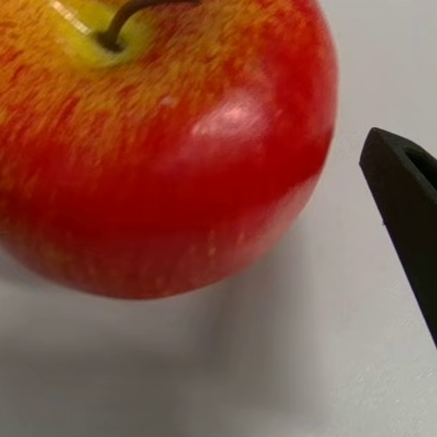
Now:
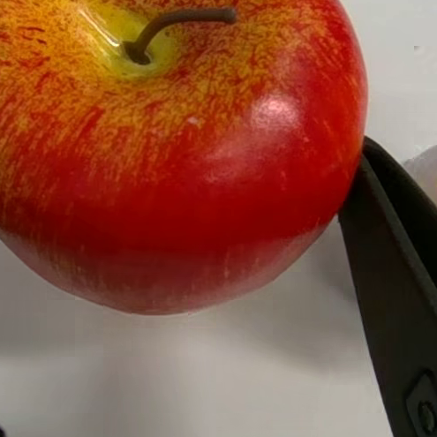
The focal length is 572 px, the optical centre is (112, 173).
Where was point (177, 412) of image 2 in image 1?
out of view
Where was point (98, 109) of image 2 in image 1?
moved
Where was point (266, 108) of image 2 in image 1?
moved
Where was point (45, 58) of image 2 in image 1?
moved
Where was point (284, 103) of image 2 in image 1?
moved
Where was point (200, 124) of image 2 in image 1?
moved
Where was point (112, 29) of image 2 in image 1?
moved
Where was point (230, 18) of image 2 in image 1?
moved
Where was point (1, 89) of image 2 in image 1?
moved
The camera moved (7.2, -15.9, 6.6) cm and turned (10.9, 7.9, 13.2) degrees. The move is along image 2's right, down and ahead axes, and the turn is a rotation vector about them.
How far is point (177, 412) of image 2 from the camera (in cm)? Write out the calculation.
Same point in image 1: out of view, so can't triangulate
Estimated depth: about 16.6 cm
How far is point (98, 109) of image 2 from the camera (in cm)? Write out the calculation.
Same point in image 1: it moved, so can't triangulate
Estimated depth: about 8.7 cm
